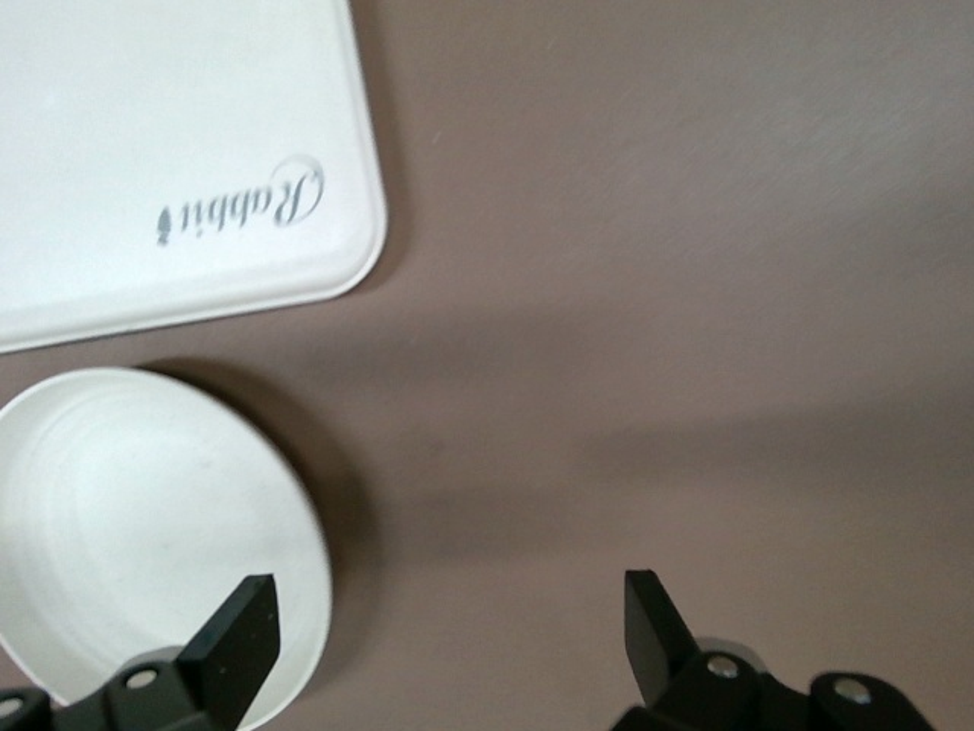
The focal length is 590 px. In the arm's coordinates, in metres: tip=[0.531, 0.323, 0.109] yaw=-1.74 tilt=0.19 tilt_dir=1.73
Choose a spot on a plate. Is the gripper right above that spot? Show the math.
Plate: at (146, 498)
Spot straight below the gripper: (508, 456)
Error right in the image: about -0.193 m
Error up in the image: about -0.032 m
Image right, in the arm's axes = (cos(yaw), sin(yaw)) = (cos(-1.74), sin(-1.74)) = (-0.168, -0.986)
Image up, in the arm's axes = (-sin(yaw), cos(yaw)) = (0.986, -0.168)
Move = error right * image right + error up * image up = -0.193 * (-0.168, -0.986) + (-0.032) * (0.986, -0.168) = (0.001, 0.196) m
Target = tip + move = (0.531, 0.323) + (0.001, 0.196) = (0.532, 0.519) m
Distance to move = sqrt(0.001^2 + 0.196^2) = 0.196 m
Lined up (within 0.02 m)? 0.196 >= 0.02, so no
